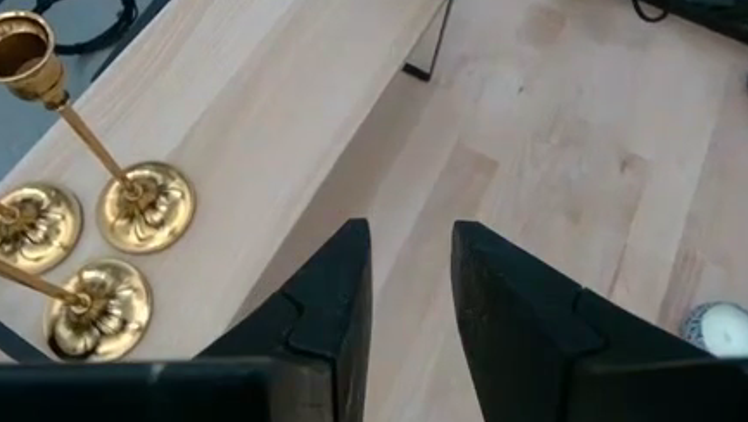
Relative to my fingertips, how far to the side is the shiny brass candlestick at (145, 203)? 15.1 cm left
What's the distance to the shiny brass candlestick at (145, 203) from the camera position? 37.3 cm
